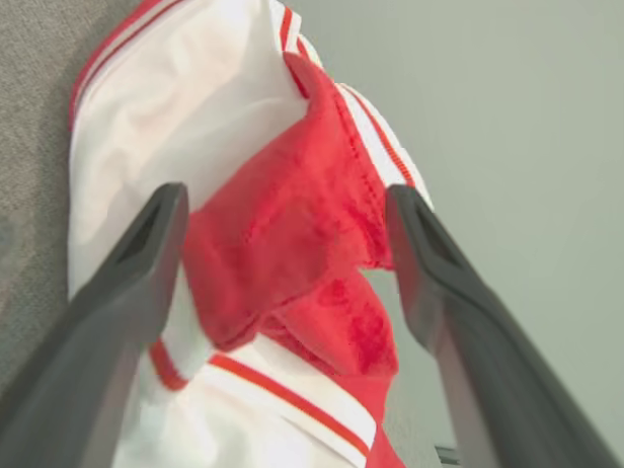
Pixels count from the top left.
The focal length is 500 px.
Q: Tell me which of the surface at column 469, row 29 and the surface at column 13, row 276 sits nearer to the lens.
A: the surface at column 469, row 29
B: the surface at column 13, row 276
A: B
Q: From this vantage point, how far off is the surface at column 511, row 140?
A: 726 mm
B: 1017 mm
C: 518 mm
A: C
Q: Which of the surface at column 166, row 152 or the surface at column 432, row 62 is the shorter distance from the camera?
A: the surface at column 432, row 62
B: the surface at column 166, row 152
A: B
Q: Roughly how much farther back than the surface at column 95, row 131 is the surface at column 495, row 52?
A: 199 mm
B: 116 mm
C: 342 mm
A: C
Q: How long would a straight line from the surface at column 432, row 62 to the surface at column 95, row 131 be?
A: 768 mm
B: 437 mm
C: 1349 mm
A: B
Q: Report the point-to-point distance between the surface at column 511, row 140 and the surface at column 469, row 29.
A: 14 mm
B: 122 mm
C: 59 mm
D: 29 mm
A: B
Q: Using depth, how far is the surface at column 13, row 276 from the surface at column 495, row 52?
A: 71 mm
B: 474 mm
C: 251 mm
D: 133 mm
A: B
